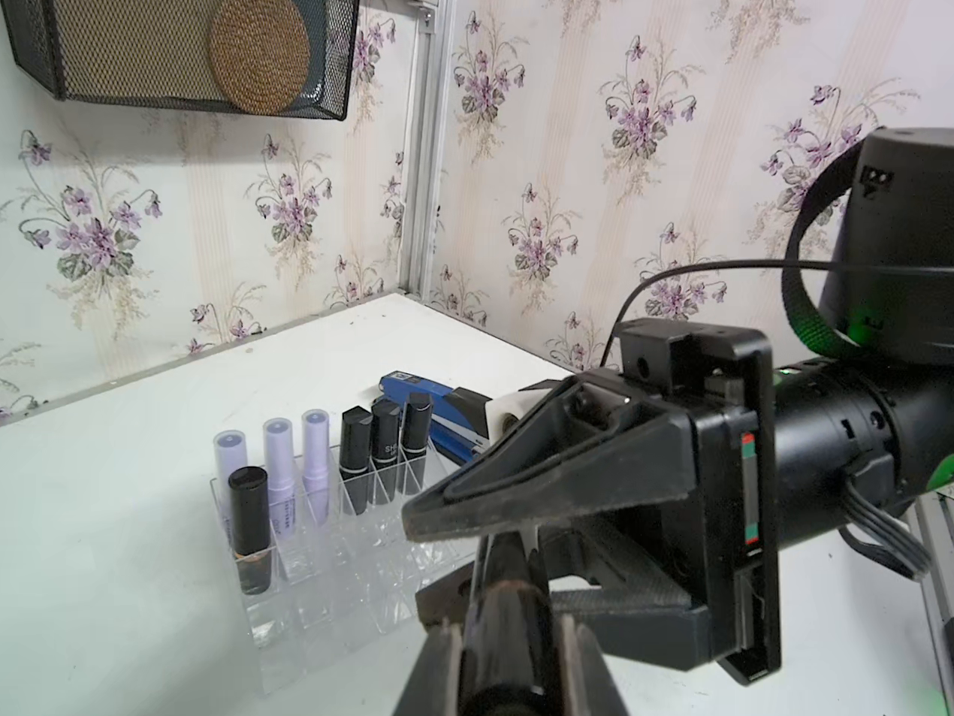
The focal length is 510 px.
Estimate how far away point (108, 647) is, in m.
0.288
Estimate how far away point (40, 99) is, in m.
0.410
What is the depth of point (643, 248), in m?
0.686
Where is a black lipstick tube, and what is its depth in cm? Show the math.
Position in the image: (354, 448)
Edges: (353, 514), (357, 406)
Size in the image = √((357 − 353)² + (514 − 406)²) = 108 px
Physical size ≈ 7.5 cm
Distance = focal length × physical size ÷ size in the image = 510 × 7.5 ÷ 108 = 35.4 cm
